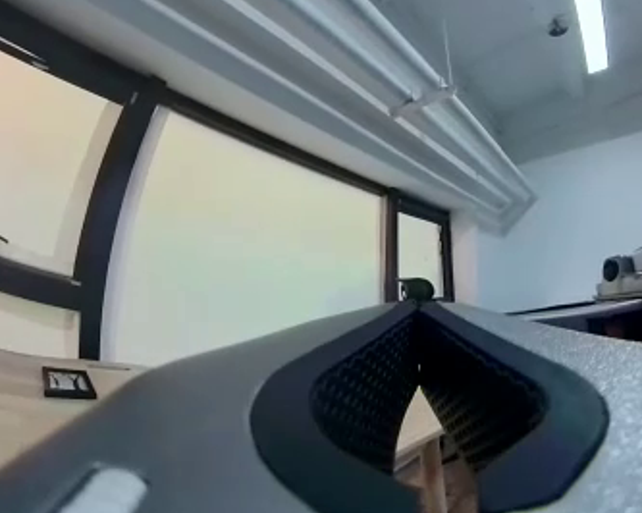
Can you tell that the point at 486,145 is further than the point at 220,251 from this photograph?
Yes

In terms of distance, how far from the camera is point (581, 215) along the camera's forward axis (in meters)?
2.235

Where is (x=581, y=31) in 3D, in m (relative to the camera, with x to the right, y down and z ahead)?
(1.783, -1.503, 1.086)

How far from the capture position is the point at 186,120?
128.5cm

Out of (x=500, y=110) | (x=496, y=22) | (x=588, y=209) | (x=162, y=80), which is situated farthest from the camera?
(x=500, y=110)

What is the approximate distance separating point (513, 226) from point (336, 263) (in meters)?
2.287

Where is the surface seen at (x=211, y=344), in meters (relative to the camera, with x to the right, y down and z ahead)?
(-0.480, 0.389, 1.369)

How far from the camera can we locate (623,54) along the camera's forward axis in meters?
1.449

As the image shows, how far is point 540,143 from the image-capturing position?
2589 millimetres

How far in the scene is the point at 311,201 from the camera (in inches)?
68.20

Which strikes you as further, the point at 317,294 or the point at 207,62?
the point at 317,294

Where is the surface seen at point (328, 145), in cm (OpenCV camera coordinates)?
(2.2, -58.4, 152.2)

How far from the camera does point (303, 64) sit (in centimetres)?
119.4

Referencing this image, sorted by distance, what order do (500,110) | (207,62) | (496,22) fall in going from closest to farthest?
(207,62) < (496,22) < (500,110)

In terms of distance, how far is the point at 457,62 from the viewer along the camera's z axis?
224.3 cm

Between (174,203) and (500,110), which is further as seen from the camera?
(500,110)

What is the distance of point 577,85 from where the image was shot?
207.7 centimetres

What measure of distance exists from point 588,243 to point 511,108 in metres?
1.938

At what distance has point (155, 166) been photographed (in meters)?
1.222

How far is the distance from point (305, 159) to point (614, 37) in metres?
3.210

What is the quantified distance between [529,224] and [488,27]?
2166mm

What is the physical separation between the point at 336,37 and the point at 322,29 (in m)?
0.068

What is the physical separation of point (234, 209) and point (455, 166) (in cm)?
168.0
